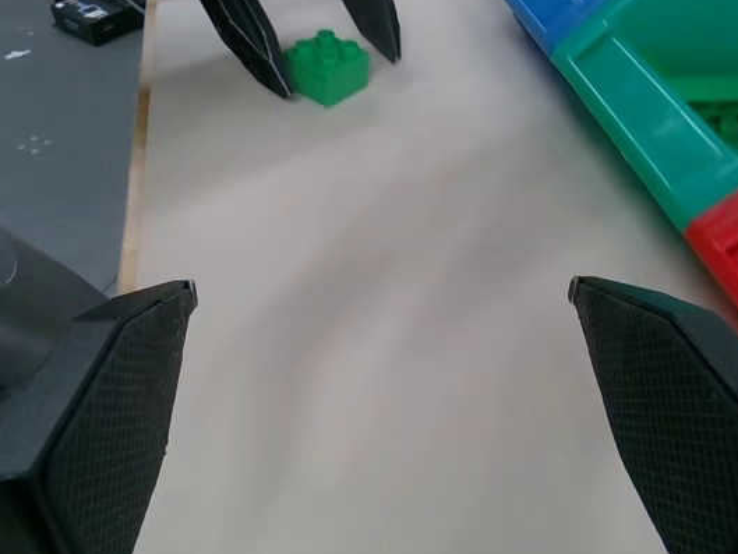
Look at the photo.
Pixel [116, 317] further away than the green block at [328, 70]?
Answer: No.
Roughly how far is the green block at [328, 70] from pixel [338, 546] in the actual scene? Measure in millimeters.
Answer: 207
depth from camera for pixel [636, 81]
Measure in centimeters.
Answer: 22.6
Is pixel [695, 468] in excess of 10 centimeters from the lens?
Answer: No.
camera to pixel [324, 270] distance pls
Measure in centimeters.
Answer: 21.0
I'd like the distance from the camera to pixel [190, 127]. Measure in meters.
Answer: 0.262
